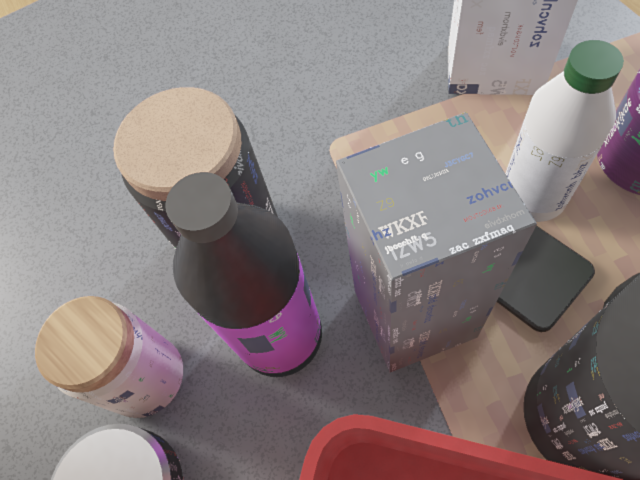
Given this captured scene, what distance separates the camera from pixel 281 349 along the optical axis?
367 mm

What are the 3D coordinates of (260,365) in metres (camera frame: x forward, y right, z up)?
(0.395, -0.042, -0.088)

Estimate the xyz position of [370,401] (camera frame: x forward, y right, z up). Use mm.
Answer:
(413, 37, -118)

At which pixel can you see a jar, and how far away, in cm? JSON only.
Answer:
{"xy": [108, 358], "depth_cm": 33.7}

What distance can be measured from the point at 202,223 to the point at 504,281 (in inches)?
6.82

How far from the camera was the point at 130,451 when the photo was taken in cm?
38.2

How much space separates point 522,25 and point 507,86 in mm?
71

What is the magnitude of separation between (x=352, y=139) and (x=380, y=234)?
0.268 meters

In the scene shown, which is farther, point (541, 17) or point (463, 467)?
point (541, 17)

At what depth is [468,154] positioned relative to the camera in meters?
0.274

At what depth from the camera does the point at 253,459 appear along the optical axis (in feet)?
1.327

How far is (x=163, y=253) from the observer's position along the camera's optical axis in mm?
485

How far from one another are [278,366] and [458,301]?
14.4 centimetres

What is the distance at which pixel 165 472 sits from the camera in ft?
1.232

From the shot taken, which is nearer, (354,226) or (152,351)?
(354,226)

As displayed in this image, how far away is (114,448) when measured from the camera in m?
0.384

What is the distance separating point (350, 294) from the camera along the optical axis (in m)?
0.451

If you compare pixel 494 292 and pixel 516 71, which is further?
pixel 516 71

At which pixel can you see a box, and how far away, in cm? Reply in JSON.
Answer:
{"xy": [430, 237], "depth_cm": 25.7}
